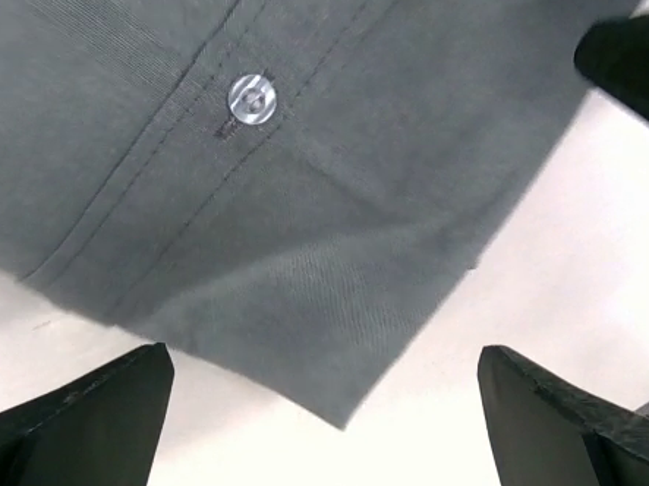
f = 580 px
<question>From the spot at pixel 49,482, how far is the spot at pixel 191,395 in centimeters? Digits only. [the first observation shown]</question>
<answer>12.5</answer>
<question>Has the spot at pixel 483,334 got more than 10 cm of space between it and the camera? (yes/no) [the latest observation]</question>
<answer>yes</answer>
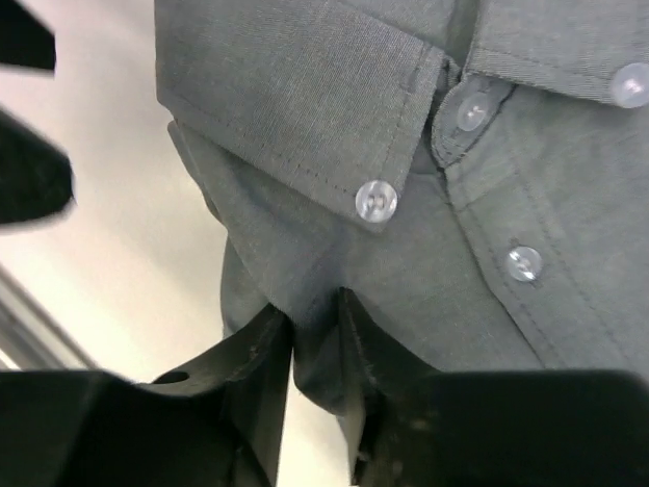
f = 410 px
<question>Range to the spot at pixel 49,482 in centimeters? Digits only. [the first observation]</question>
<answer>9.0</answer>
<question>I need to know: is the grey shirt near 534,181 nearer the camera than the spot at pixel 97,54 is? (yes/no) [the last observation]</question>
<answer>yes</answer>
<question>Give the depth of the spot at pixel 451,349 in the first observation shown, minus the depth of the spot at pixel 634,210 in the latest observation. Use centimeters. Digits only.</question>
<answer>12.9</answer>
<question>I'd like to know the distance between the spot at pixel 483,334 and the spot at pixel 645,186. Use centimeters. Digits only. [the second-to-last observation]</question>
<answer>11.5</answer>
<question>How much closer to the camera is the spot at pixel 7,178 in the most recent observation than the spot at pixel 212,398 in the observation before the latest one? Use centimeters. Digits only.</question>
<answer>15.5</answer>
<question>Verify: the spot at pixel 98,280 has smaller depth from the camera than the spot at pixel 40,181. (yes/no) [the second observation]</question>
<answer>no</answer>
